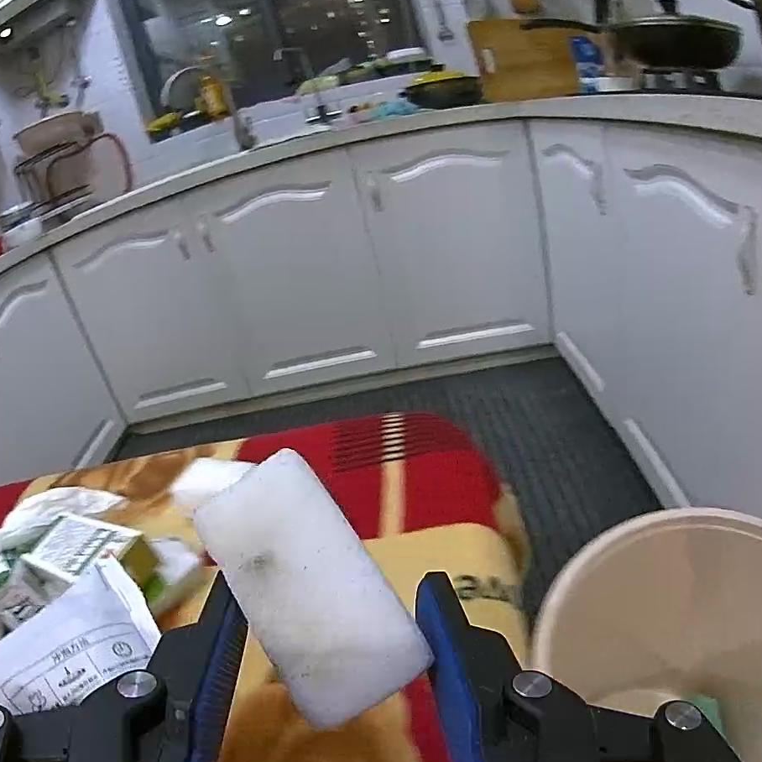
### Is the white foam block at pixel (320, 608) more than 12 millimeters wide?
Yes.

### In this image, would the white foam block at pixel (320, 608) be right or left of the white bucket at pixel (717, 603)?
Left.

### Looking at the white foam block at pixel (320, 608), would the white bucket at pixel (717, 603) have to come closer to the camera or go farther from it to end up there?
Closer.

